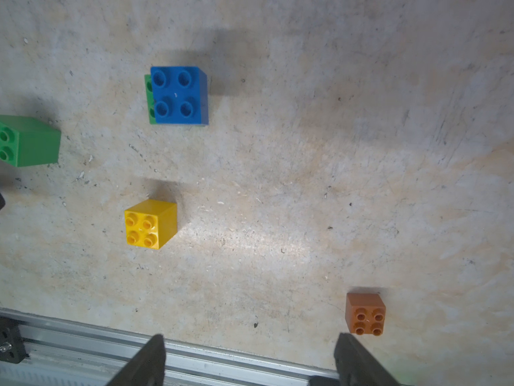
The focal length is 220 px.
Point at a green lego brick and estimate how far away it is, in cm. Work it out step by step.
Location: (20, 140)
Endpoints: (18, 166), (22, 116)
Span in the image = sqrt((22 - 18)^2 + (166 - 116)^2) = 50 px
Physical span: about 4.7 cm
Depth = focal length * physical span / span in the image = 220 * 4.7 / 50 = 20.7 cm
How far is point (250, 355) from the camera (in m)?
0.283
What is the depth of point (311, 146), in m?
0.198
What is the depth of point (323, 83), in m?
0.183
